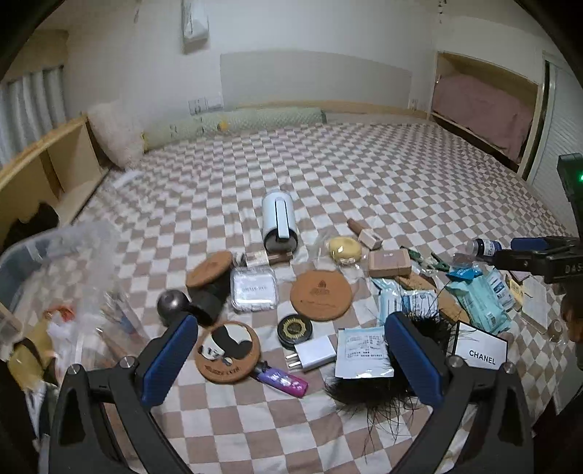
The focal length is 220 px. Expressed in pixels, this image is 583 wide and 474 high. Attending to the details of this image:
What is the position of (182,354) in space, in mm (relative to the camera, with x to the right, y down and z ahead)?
(-51, 50, 90)

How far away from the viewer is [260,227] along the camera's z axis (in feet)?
1.532

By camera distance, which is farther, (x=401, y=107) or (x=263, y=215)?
(x=401, y=107)

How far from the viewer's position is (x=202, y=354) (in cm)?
26.9

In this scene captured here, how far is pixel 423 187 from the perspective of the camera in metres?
0.584

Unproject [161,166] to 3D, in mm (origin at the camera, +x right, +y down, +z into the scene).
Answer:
(-476, -314, 696)

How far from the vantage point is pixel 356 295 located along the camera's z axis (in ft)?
1.116

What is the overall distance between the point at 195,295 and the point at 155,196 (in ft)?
1.350

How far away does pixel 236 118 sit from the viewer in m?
0.884

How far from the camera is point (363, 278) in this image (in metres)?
0.362

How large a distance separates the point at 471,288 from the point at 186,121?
1.158 metres

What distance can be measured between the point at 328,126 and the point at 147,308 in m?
1.043

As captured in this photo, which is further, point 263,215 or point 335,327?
point 263,215

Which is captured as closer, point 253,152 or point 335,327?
point 335,327

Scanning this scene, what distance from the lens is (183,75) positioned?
2.386 ft

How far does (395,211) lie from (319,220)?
0.202 metres

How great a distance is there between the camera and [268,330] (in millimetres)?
306
